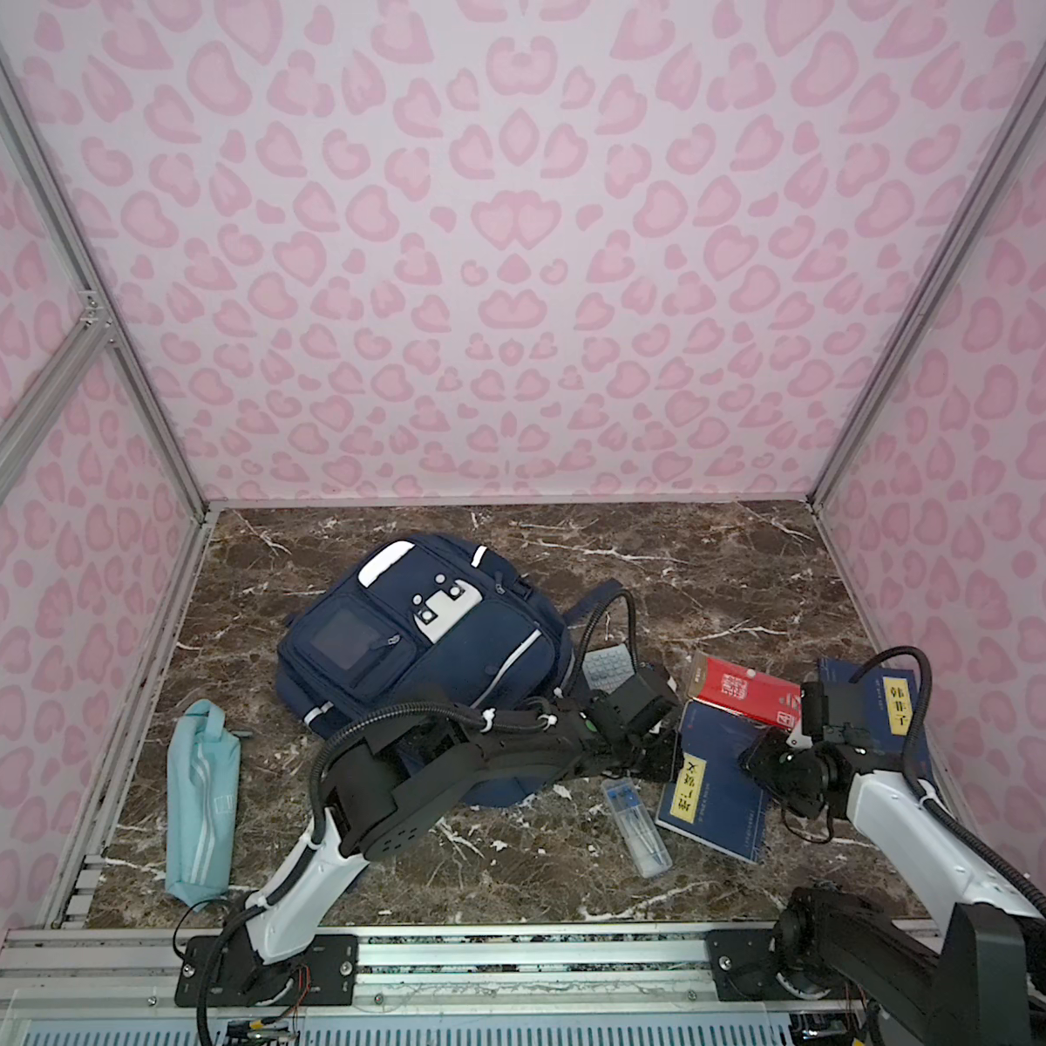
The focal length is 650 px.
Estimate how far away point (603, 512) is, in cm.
121.8
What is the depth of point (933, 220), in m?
0.877
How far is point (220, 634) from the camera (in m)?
1.055
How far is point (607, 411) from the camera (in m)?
1.126
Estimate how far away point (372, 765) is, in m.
0.542
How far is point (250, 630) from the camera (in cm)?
106.2
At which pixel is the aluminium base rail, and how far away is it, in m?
(118, 988), 0.738 m
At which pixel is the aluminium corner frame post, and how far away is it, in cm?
(105, 312), 93.2 cm
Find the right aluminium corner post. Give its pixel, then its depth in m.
(941, 273), 0.905 m
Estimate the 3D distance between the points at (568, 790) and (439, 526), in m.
0.523
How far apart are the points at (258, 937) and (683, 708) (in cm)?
62.1
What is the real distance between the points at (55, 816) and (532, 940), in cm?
64.2
